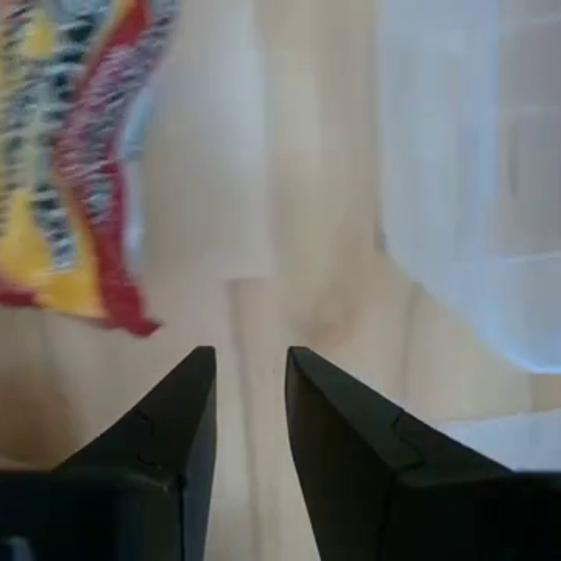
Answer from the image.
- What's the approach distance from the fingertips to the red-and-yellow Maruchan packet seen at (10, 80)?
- Roughly 0.053 m.
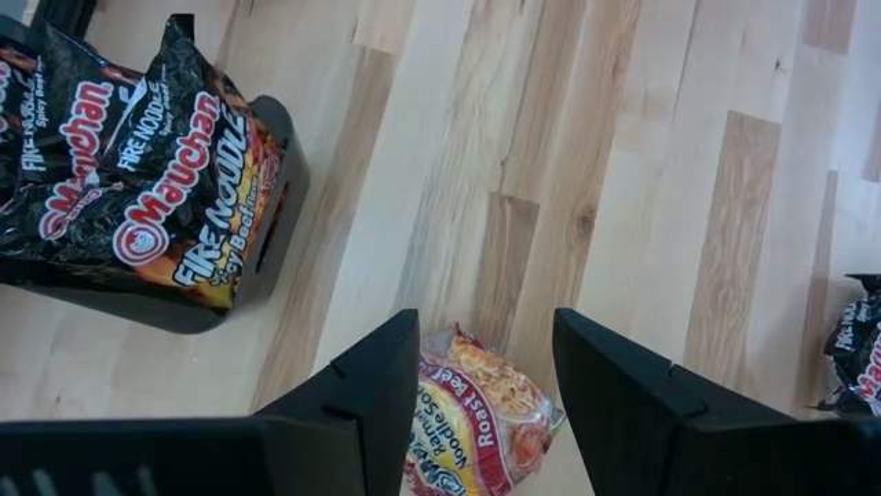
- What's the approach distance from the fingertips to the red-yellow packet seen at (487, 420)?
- Roughly 0.129 m.
